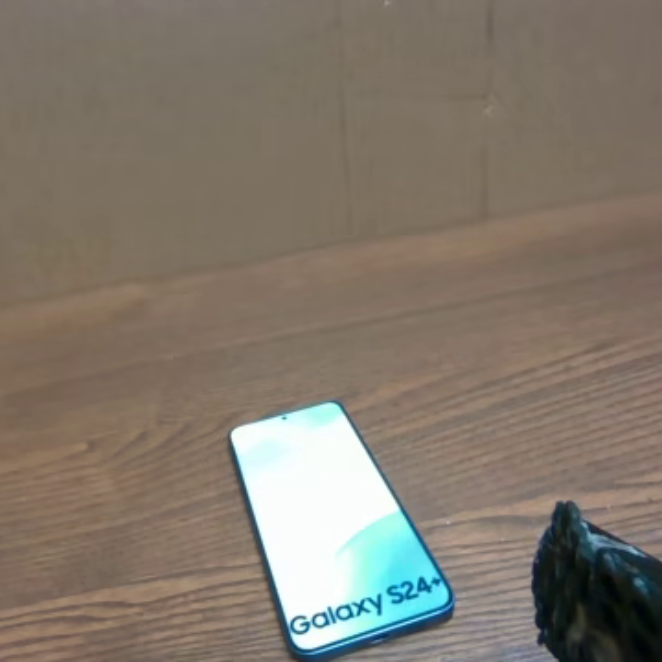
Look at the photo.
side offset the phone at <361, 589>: 5 centimetres to the right
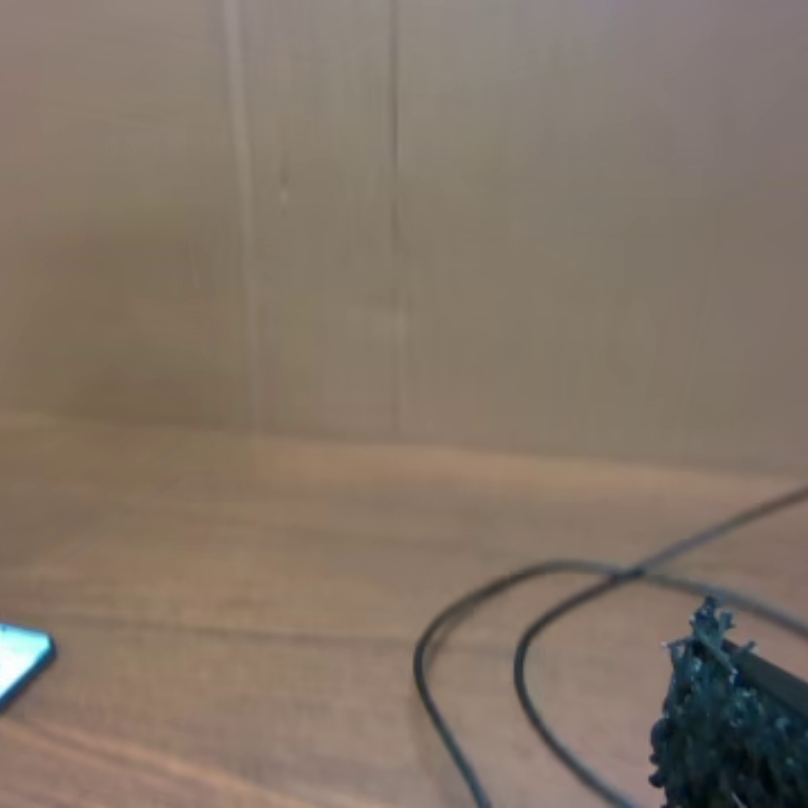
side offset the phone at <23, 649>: 17 centimetres to the left
